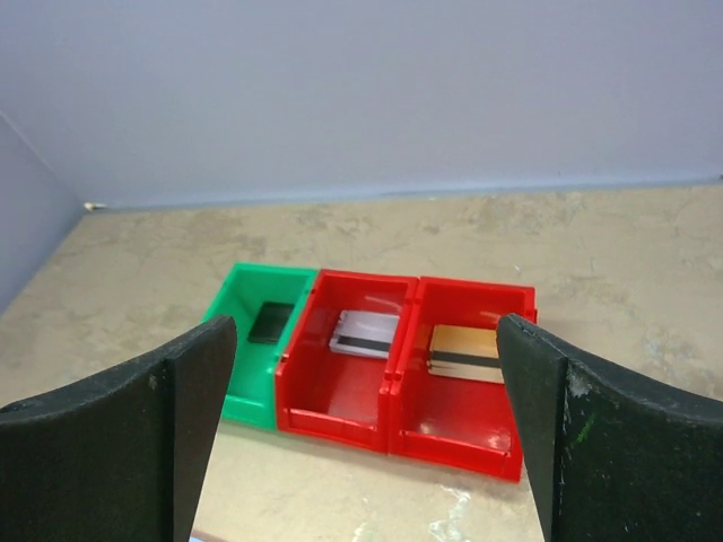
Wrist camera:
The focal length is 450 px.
Prompt: Say which is more distant from the camera: the point at [223, 298] or the point at [324, 201].
Response: The point at [324, 201].

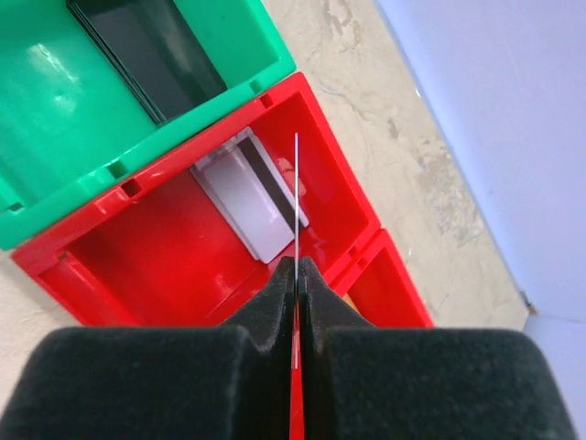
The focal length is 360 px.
Prompt: Say which is more distant from the camera: the point at [486, 192] or the point at [20, 335].
Response: The point at [486, 192].

